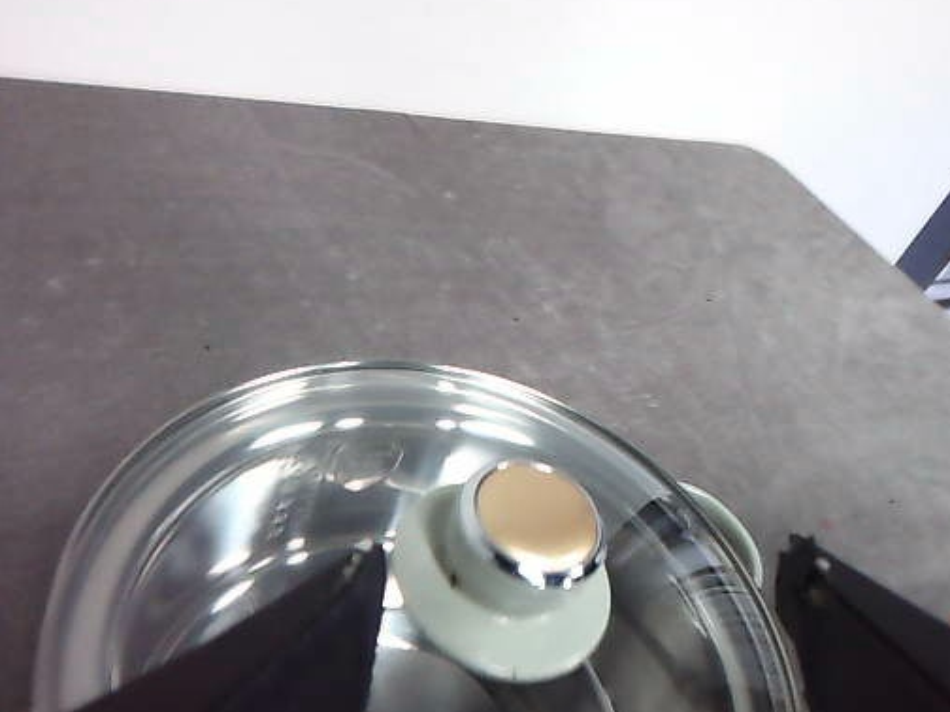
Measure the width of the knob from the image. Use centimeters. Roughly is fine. 6
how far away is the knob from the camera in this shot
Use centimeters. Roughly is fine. 24
